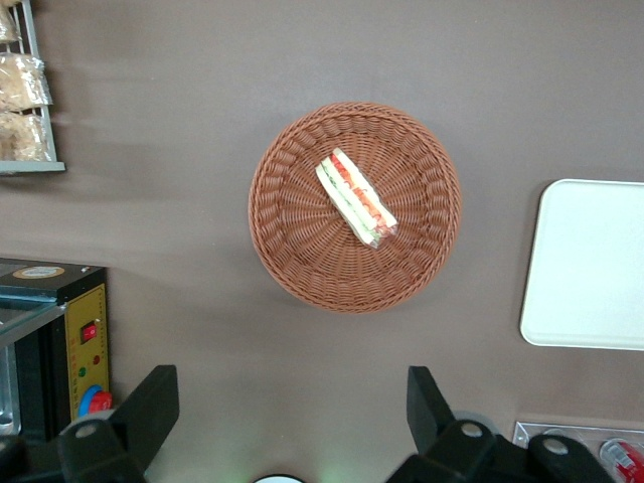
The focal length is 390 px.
**the depth at the spot at pixel (312, 370) in inches?**
About 25.6 inches from the camera.

**quick q: the basket at pixel (292, 231) under 30 inches from the cam? Answer yes or no.**
Yes.

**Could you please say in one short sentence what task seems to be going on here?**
The robot seems to be picking up or placing a wrapped sandwich in a wicker basket.

**how far away is the basket at pixel (292, 231) from the spot at pixel (83, 287)
(in inches)**
roughly 12.2 inches

**What depth would a depth sensor at the camera report for the spot at pixel (304, 410) in inches?**
The depth is 26.2 inches.

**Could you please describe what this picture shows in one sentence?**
A wrapped sandwich lies in a round brown wicker basket on a grey surface, with a white tray to the right, a black and yellow machine at the lower left, packaged food on a rack at the upper left, and dark gripper parts along the bottom edge.

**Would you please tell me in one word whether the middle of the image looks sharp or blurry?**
Sharp

